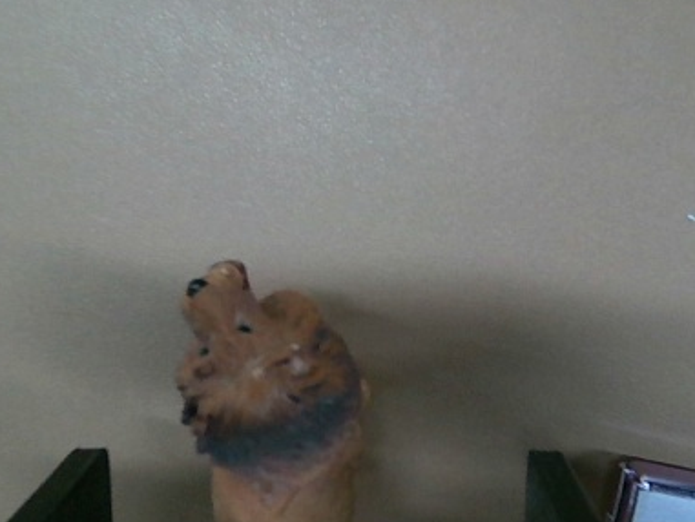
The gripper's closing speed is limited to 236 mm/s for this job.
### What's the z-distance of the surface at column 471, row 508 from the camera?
About 0.197 metres

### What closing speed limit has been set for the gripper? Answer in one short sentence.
The closing speed limit is 236 mm/s.

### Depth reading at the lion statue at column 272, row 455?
About 0.143 metres

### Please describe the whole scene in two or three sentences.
A brown animal figurine with a darker band of fur lies on a plain beige-grey surface, partly cut off by the bottom of the photo. Two dark gripper tips show at the bottom edge, one on each side of it. In the lower right corner is part of an object with a dark, shiny frame and a pale inner panel.

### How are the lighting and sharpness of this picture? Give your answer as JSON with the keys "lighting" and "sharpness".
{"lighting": "dim, with soft shadows", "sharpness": "slightly blurry"}

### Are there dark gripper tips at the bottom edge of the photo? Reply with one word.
Yes

